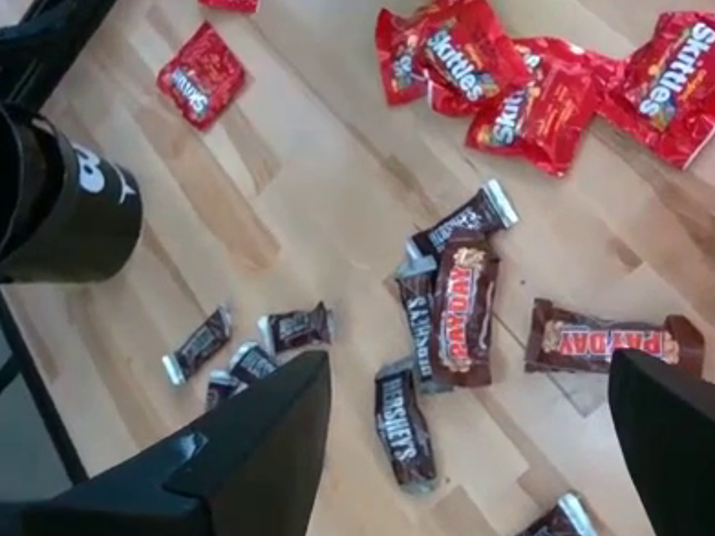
If one arm comes in from the left edge of the photo and another from the right, which arm is farther from the bright red packets seen at (692, 79), left or right?
1: right
2: left

2: left

Because of the bright red packets seen at (692, 79), which side of the frame is the risky lane, right or left?
1: left
2: right

2: right

